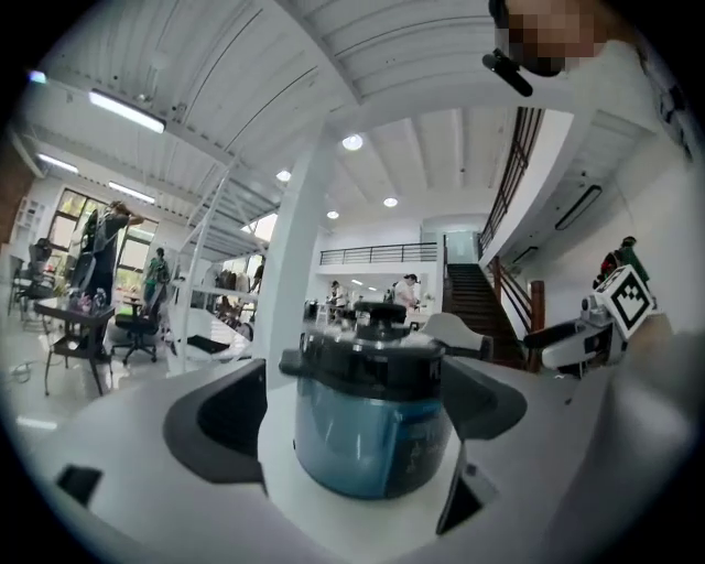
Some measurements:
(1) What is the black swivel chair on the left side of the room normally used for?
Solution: It is normally used for sitting on, such as while working at a desk.
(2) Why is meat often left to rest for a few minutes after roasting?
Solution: Resting helps the meat keep its juices when it is cut.
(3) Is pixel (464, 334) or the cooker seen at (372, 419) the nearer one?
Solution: The cooker seen at (372, 419)
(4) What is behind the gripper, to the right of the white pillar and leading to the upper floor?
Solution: A dark staircase
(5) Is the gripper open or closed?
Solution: The gripper is open, with its two dark-padded jaws apart on either side.
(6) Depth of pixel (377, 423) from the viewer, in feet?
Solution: ~0.5 feet
